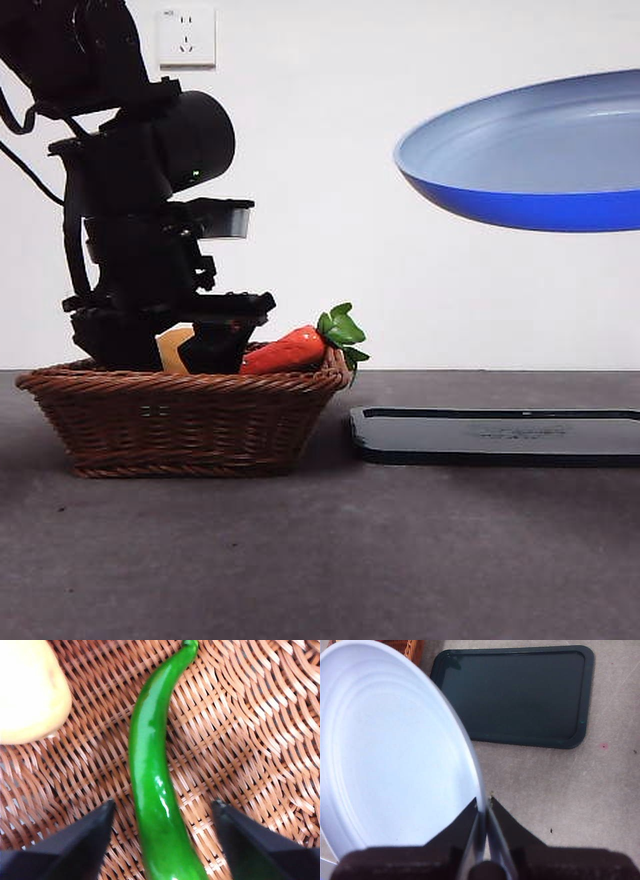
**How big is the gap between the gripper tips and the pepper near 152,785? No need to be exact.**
Roughly 20mm

